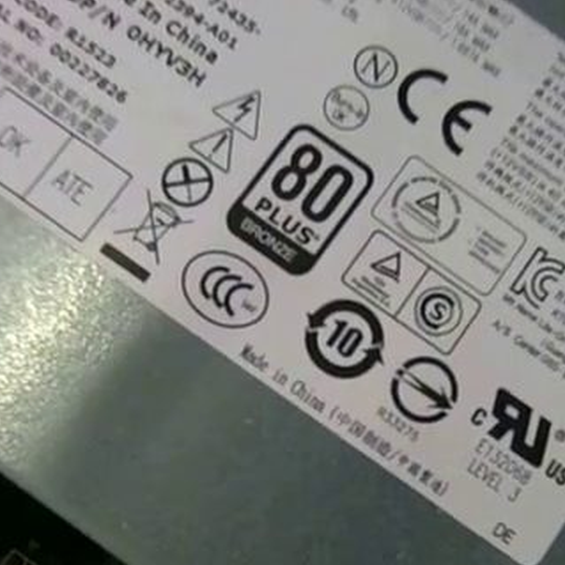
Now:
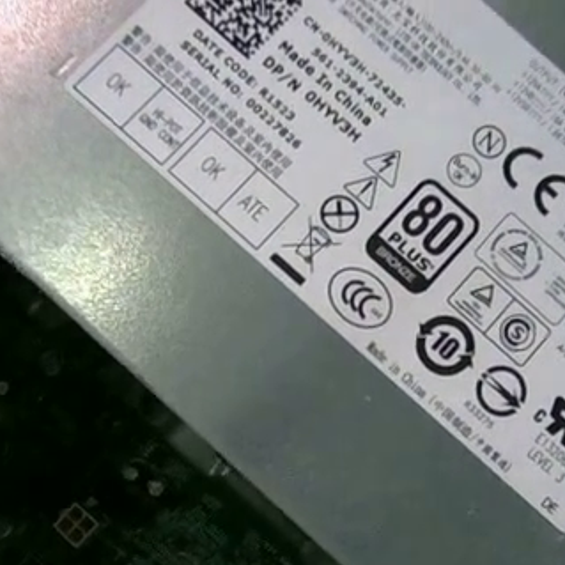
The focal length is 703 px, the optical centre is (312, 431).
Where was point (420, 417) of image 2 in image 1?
[321, 437]
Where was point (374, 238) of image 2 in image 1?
[236, 208]
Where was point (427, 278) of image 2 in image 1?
[312, 254]
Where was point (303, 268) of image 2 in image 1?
[146, 258]
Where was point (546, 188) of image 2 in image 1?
[456, 120]
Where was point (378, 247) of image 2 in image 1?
[242, 219]
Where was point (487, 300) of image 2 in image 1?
[394, 273]
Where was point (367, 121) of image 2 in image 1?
[212, 57]
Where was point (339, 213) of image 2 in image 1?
[186, 181]
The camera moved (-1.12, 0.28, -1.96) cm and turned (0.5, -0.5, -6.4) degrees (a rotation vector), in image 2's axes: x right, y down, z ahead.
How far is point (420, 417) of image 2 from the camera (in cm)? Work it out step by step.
Same point in image 1: (321, 437)
Lens distortion: small
With the camera's turn undone = (321, 437) rotated by (-0.5, 0.5, 6.4) degrees = (326, 444)
Shift in x = 326 − 420 = -94 px
Pixels from centre = 326 − 312 = 14 px
Depth = (focal length × move right − pixels from centre × move ahead) / shift = (703 × (-1.12) − 14 × (-1.96)) / (-94) = (-787.36 − (-27.44)) / (-94) = -759.92 / (-94) = 8.1 cm
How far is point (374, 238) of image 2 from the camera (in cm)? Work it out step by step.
Same point in image 1: (236, 208)
Lens distortion: small
With the camera's turn undone = (236, 208) rotated by (-0.5, 0.5, 6.4) degrees = (267, 208)
Shift in x = 267 − 374 = -107 px
Pixels from centre = 267 − 312 = -45 px
Depth = (focal length × move right − pixels from centre × move ahead) / shift = (703 × (-1.12) − (-45) × (-1.96)) / (-107) = (-787.36 − 88.2) / (-107) = -875.56 / (-107) = 8.2 cm
